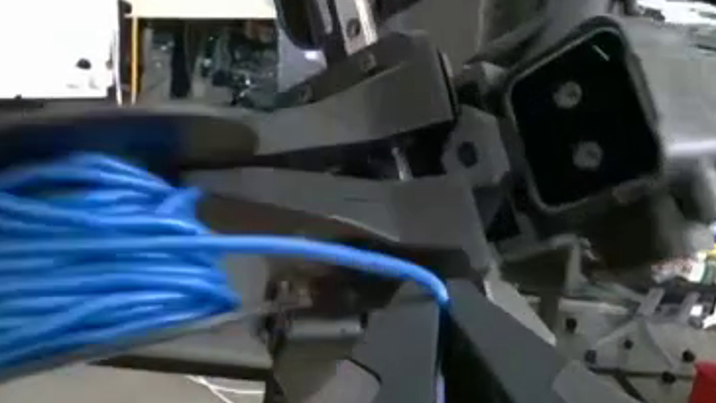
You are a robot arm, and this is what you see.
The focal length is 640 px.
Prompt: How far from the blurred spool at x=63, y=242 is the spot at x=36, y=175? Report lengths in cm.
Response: 1.4 centimetres

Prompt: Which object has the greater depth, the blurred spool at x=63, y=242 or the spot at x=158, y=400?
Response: The spot at x=158, y=400

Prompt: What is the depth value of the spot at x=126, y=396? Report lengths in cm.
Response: 234.3 centimetres

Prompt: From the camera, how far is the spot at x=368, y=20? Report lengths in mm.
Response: 203 millimetres

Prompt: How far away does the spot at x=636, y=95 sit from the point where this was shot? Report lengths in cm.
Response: 16.7 centimetres

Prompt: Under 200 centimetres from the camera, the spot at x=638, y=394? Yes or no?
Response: No

